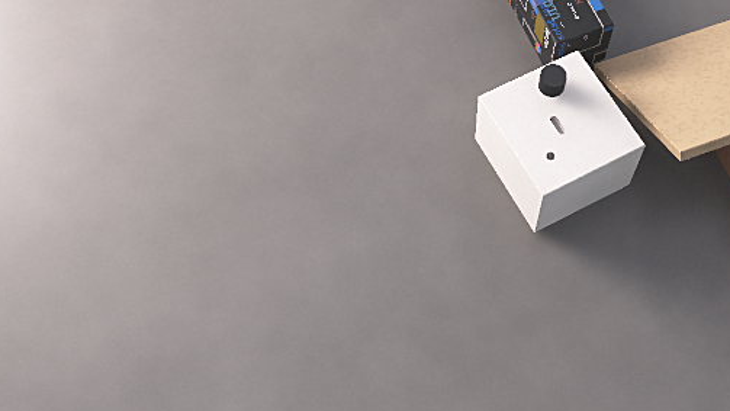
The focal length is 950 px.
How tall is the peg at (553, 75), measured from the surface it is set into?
11 mm
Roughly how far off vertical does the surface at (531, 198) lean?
0°
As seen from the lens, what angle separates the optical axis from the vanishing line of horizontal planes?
65°
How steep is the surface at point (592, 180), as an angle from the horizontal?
90°
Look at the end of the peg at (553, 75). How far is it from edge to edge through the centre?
15 mm
